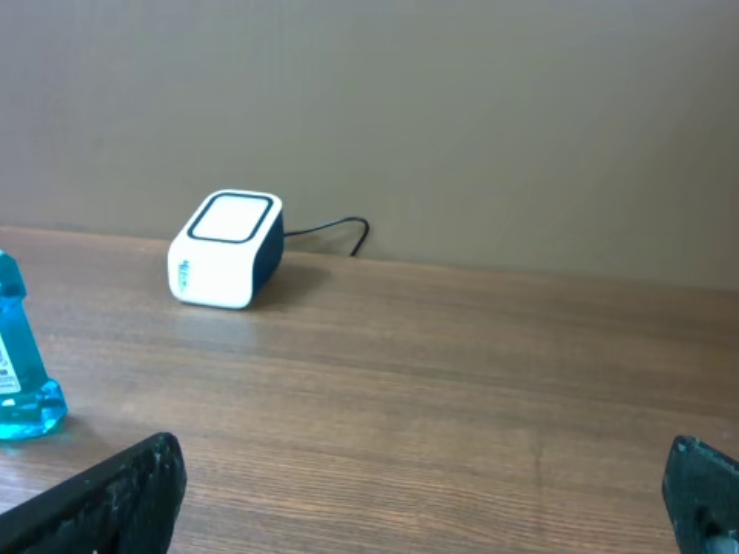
Toward the blue mouthwash bottle, the white barcode scanner must move in the image in this vertical direction: down.
To avoid the blue mouthwash bottle, the gripper should sidestep right.
In the image, the sideways direction toward the white barcode scanner for the gripper is left.
the white barcode scanner is the destination; in depth from the camera, the blue mouthwash bottle goes farther
